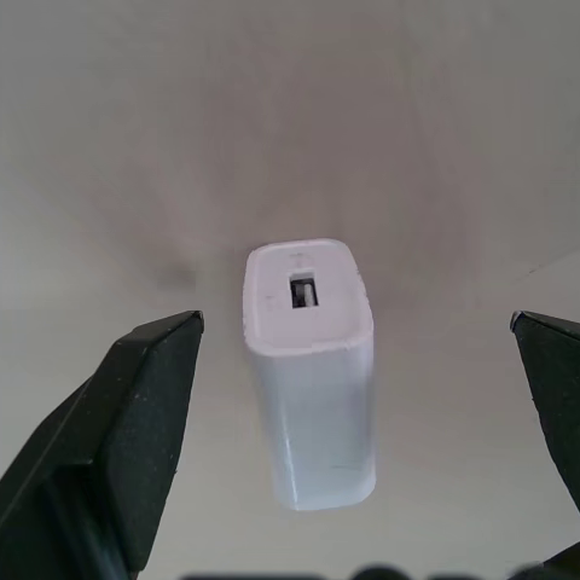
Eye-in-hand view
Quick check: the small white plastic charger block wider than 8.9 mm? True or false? true
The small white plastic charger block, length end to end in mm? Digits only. 60
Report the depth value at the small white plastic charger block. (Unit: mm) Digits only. 84
